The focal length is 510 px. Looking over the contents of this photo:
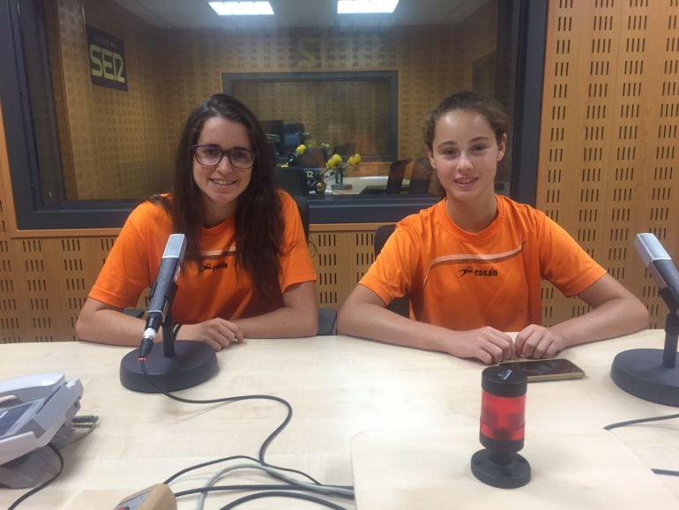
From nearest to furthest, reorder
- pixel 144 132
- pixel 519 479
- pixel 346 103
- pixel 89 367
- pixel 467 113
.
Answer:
pixel 519 479
pixel 89 367
pixel 467 113
pixel 144 132
pixel 346 103

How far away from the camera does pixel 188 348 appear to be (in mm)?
1084

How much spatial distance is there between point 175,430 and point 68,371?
370mm

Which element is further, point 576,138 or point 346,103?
point 346,103

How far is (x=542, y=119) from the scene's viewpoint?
2258mm

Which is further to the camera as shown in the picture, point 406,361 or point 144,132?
point 144,132

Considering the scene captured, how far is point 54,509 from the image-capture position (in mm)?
661

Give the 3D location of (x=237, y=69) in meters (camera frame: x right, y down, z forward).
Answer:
(-0.86, -1.56, 4.32)

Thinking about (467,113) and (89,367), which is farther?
(467,113)

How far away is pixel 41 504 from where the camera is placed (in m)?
0.67

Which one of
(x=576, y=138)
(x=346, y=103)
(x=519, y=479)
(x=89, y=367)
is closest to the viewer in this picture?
(x=519, y=479)

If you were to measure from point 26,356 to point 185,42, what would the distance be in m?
3.74

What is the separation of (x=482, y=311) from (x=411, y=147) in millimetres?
2951

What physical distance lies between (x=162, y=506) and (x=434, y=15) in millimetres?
4583

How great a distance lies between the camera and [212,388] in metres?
0.99

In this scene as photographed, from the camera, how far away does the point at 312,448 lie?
2.59 ft

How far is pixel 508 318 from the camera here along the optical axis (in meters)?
1.44

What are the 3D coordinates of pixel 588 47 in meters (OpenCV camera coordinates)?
(1.06, -0.89, 2.19)

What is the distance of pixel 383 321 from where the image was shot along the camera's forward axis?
1.19 m

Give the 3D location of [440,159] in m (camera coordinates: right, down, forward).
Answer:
(0.27, -0.26, 1.38)

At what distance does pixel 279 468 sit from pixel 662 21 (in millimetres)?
2415

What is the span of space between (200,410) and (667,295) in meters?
0.86

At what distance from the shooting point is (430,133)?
145 cm
